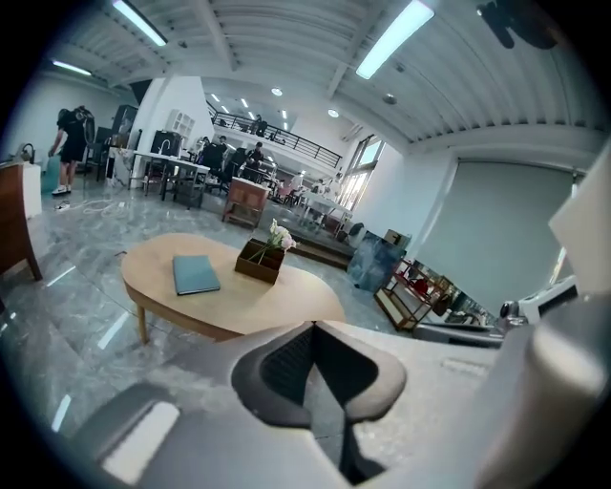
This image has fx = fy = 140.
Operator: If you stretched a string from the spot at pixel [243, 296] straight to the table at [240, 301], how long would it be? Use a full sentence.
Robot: Between the spot at pixel [243, 296] and the table at [240, 301], the distance is 3 centimeters.
